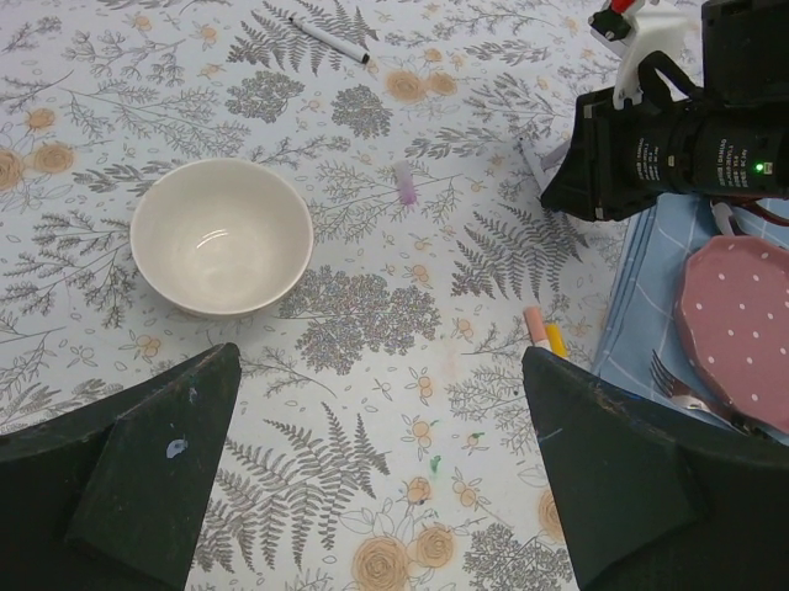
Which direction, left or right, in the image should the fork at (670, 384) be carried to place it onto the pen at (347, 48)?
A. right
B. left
B
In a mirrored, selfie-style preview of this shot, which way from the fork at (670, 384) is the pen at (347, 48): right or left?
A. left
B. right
B
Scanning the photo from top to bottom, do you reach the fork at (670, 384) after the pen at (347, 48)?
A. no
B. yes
B
